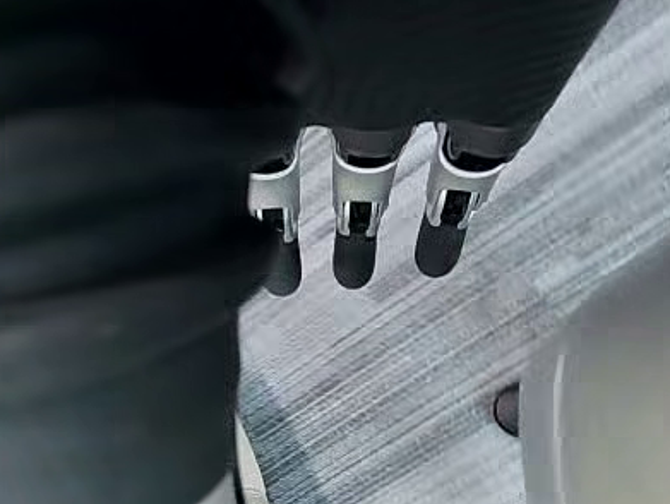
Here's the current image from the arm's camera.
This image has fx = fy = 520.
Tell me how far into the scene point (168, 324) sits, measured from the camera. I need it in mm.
approx. 59 mm
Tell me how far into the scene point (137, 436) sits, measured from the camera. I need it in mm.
approx. 58 mm
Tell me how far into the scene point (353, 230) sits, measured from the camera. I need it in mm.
approx. 180 mm
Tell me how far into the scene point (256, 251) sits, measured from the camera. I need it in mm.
approx. 64 mm
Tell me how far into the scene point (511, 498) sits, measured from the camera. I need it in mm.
approx. 527 mm
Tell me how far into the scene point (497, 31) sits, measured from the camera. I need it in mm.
approx. 73 mm
